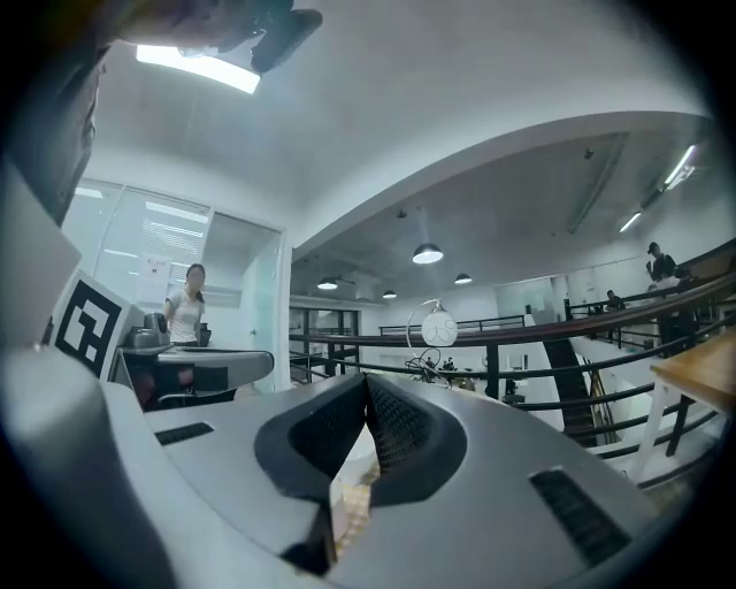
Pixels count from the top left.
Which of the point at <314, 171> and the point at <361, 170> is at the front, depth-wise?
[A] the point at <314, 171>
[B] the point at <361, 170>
B
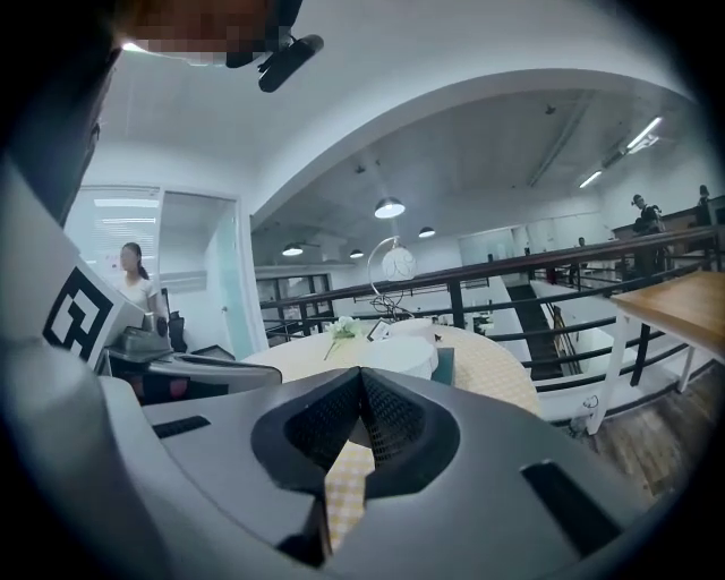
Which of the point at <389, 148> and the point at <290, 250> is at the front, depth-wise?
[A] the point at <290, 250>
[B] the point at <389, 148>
B
